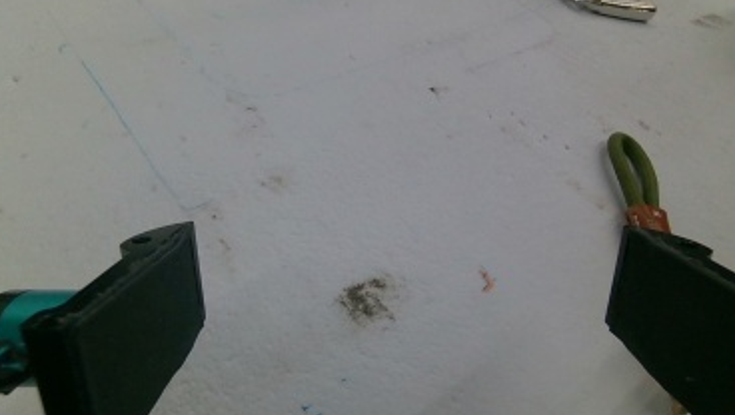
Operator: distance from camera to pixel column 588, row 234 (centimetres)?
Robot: 22.2 centimetres.
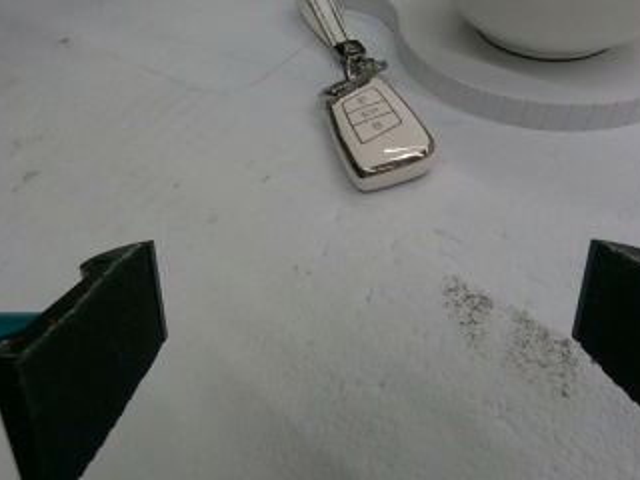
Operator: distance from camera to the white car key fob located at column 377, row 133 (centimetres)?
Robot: 19.8 centimetres.
